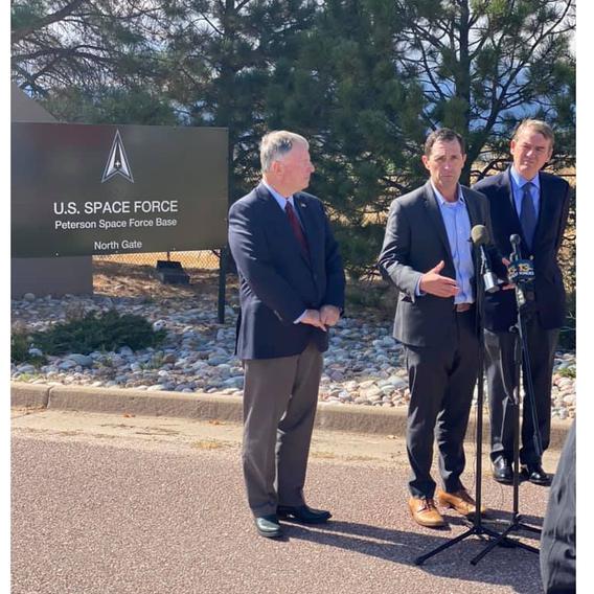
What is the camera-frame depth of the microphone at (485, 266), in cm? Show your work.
Edges: (477, 224), (494, 292)
Physical size across the view ≈ 29.9 cm
Size in pixels = √((494 − 477)² + (292 − 224)²) = 70 px
Focal length ≈ 1060 px
Distance = focal length × physical size ÷ size in pixels = 1060 × 29.9 ÷ 70 = 452.8 cm
